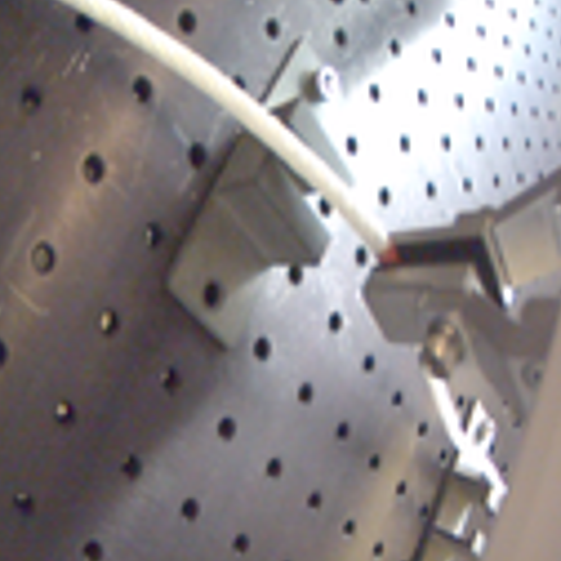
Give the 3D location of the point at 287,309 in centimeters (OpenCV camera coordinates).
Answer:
(0.2, 0.8, 17.1)

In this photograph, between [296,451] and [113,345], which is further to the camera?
[296,451]

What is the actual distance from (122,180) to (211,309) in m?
0.041

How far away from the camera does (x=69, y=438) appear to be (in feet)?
0.413

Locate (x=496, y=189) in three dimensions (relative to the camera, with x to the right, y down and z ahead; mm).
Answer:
(130, -42, 260)

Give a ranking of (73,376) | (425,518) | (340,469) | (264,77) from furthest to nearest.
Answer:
(425,518) → (340,469) → (264,77) → (73,376)

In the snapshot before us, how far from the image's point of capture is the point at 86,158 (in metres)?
0.130

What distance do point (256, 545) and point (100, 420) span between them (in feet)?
0.233

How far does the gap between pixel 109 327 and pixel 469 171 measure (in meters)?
0.195

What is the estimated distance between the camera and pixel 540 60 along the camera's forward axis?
304 millimetres

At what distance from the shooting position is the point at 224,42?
15.2 centimetres

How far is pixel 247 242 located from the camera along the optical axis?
0.155m

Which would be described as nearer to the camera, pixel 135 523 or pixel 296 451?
pixel 135 523

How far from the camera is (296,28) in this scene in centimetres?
17.0

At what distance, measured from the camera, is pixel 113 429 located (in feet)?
0.440

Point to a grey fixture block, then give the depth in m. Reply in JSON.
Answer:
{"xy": [238, 242], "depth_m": 0.153}

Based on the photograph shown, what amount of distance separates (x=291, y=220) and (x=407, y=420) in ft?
0.382

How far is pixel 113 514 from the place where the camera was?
0.439ft
